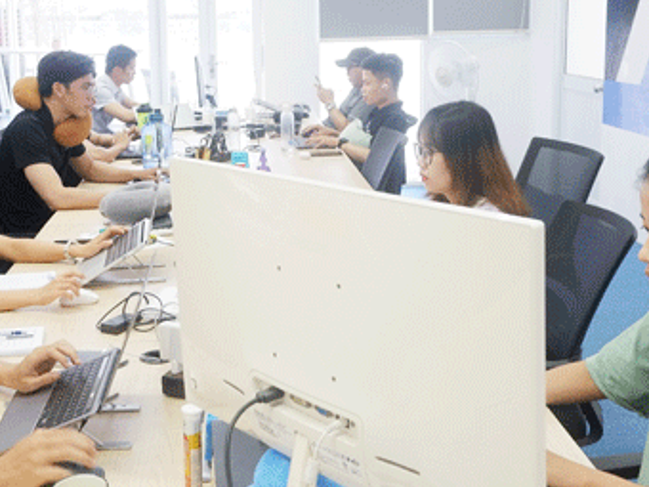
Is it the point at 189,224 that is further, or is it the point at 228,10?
the point at 228,10

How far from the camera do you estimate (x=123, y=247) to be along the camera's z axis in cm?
269

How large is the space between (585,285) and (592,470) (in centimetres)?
97

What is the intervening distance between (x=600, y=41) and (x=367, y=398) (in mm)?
6242

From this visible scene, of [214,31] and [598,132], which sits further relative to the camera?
[214,31]

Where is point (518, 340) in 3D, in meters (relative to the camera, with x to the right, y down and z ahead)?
(0.17, 0.08, 0.86)

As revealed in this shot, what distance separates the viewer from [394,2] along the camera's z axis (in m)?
8.07

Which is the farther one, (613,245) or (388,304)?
(613,245)

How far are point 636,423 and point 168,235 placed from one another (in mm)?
1796

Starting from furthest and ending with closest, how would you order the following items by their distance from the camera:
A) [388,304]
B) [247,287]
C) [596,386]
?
[596,386]
[247,287]
[388,304]

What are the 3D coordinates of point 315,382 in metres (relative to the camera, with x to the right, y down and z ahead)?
(-0.01, 0.15, 1.09)

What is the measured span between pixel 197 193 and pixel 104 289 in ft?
5.14

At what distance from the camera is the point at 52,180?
3824mm

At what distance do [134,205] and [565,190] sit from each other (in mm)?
1457

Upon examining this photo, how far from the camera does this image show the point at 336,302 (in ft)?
3.37

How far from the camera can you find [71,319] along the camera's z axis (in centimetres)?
245

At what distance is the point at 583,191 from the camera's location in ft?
10.5

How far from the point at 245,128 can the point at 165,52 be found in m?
3.36

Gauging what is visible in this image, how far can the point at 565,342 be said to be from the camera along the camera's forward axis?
241 centimetres

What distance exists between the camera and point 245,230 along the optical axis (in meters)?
1.15

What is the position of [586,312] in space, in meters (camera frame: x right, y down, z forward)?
(0.62, 0.16, 2.33)

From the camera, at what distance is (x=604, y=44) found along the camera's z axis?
6.64 meters

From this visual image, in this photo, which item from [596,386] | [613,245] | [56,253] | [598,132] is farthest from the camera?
[598,132]
